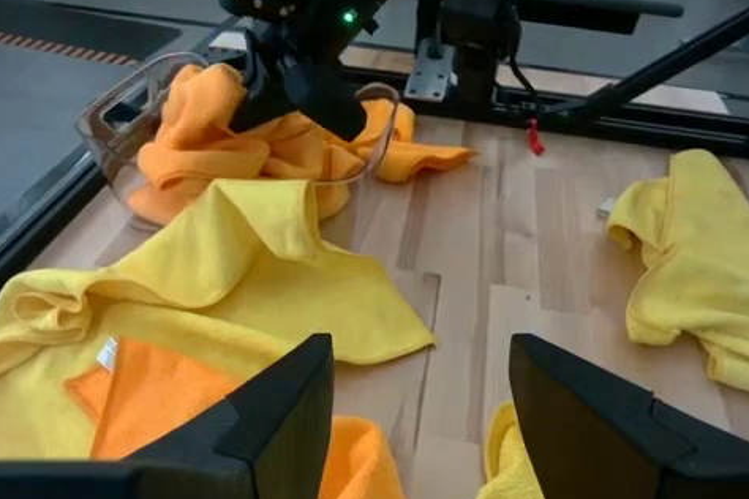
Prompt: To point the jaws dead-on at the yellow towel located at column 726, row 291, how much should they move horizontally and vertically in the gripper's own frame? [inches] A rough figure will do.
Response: Shift 11 in to the right and 4 in down.

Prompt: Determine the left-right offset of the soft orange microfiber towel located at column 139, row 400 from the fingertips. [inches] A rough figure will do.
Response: About 7 in to the left, I think.

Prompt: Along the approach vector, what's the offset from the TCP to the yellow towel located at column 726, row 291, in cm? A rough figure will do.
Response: About 28 cm.

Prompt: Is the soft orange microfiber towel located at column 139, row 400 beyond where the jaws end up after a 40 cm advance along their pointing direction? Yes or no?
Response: no

